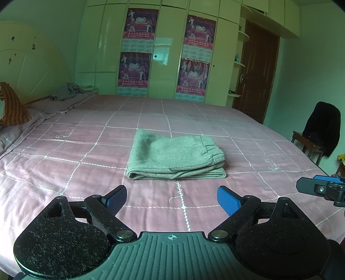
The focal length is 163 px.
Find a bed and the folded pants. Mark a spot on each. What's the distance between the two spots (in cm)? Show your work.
Bed: pixel (64, 150), depth ≈ 51.2 cm
Folded pants: pixel (175, 159), depth ≈ 50.2 cm
Difference across the image ≈ 41.4 cm
Depth difference = 51.2 − 50.2 = 1.0 cm
Straight-line distance = √(difference across the image² + depth difference²) = √(41.4² + 1.0²) = 41.4 cm
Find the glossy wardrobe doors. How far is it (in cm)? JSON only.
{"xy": [163, 51], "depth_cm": 175.5}
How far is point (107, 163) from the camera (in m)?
0.49
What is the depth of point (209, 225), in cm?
32.2
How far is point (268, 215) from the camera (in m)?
0.08
